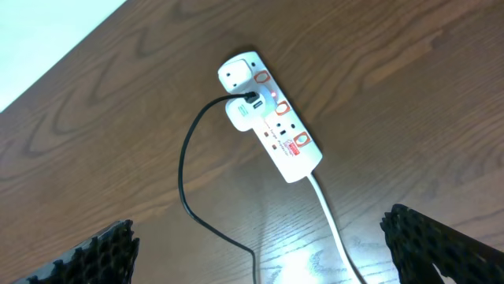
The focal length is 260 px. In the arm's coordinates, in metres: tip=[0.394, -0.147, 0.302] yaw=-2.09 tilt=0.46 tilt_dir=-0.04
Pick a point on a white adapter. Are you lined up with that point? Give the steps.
White adapter: pixel (264, 114)
Where the gripper would land: (295, 160)
Error right in the picture ≈ -0.041 m
Error up in the picture ≈ 0.065 m
Picture right, in the arm's axes = (cos(yaw), sin(yaw)) = (cos(-2.09), sin(-2.09)) = (-0.496, -0.868)
Picture up, in the arm's axes = (-sin(yaw), cos(yaw)) = (0.868, -0.496)
Move = error right × picture right + error up × picture up = -0.041 × (-0.496, -0.868) + 0.065 × (0.868, -0.496) = (0.077, 0.003) m
Goal = tip + move = (0.394, -0.147) + (0.077, 0.003) = (0.471, -0.144) m
Distance to move = √(0.077² + 0.003²) = 0.077 m
Lined up (within 0.02 m)? 0.077 ≥ 0.02, so no
